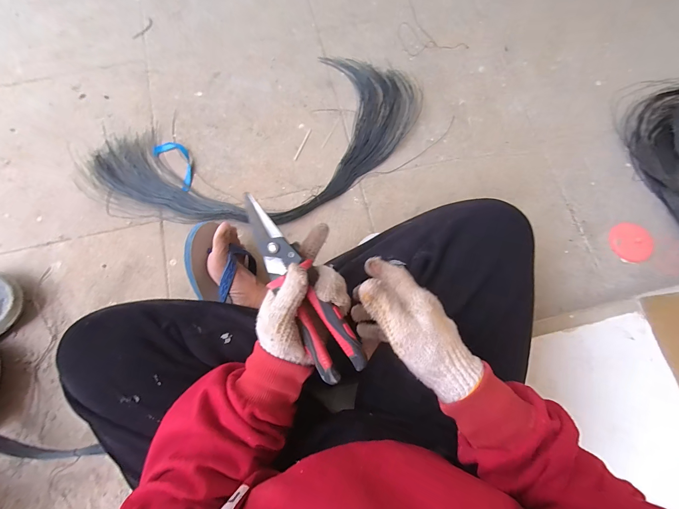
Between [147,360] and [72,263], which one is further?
[72,263]

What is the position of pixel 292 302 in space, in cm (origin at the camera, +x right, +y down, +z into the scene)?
(-4.6, 4.7, 30.0)

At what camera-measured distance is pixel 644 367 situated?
508 millimetres

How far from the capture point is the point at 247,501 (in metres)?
0.26

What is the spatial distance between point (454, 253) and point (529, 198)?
36.5cm

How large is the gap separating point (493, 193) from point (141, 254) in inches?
28.02

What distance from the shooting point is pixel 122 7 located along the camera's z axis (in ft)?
2.40

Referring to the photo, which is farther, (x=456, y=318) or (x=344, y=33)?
(x=344, y=33)

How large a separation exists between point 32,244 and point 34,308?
0.449 ft

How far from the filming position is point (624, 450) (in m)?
0.51

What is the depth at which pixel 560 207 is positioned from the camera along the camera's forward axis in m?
0.60

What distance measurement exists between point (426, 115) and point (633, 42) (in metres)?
0.49

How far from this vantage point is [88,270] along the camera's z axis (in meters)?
0.60

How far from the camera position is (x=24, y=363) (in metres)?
0.56

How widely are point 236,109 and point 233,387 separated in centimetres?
59.2

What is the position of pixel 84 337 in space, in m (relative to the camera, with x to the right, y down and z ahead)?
(-0.329, 0.108, 0.395)

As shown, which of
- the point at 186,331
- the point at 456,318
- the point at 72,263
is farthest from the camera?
the point at 72,263

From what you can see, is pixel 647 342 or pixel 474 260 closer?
pixel 474 260

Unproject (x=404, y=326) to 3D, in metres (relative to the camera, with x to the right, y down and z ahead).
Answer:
(0.058, 0.065, 0.275)

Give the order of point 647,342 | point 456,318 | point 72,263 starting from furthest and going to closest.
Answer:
point 72,263
point 647,342
point 456,318

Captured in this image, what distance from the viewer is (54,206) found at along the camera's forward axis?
25.76 inches

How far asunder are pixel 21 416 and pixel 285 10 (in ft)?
3.24

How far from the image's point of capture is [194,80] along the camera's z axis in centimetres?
69.0
